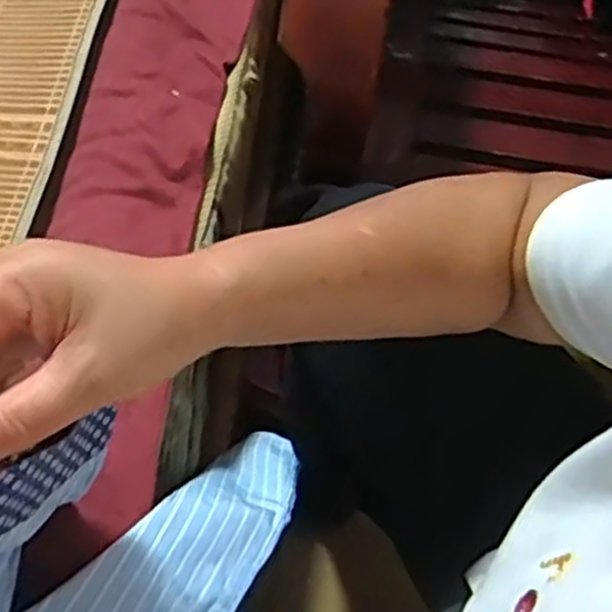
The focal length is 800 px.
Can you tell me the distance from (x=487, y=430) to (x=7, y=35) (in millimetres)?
448

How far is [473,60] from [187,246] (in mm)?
403

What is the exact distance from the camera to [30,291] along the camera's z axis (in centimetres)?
28.1

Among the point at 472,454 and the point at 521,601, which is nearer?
the point at 521,601

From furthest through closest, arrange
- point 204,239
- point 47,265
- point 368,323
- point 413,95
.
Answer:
point 413,95
point 204,239
point 368,323
point 47,265

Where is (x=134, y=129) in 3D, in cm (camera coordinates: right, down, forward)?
(-12.3, -12.7, 55.3)

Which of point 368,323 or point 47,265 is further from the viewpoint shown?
point 368,323

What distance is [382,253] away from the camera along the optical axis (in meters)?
0.389

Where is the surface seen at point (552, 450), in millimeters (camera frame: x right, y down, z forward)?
(154, 89, 536)

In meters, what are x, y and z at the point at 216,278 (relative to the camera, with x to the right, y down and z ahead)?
(-0.038, -0.012, 0.331)

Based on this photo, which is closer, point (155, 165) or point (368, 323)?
point (368, 323)

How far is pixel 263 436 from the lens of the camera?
650 mm

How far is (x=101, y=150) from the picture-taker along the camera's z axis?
546 mm

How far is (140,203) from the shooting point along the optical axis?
53.8 centimetres

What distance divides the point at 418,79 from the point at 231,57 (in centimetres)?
22.3

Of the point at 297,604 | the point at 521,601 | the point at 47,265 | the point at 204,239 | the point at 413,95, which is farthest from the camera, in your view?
the point at 297,604

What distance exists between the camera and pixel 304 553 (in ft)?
2.827

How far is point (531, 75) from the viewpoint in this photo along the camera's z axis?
0.781 metres

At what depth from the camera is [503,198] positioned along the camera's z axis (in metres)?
0.435

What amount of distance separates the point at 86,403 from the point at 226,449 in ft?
1.250

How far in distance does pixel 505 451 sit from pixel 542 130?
33.7 centimetres

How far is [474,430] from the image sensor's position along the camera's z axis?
1.774ft

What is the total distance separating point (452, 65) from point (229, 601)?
534 millimetres
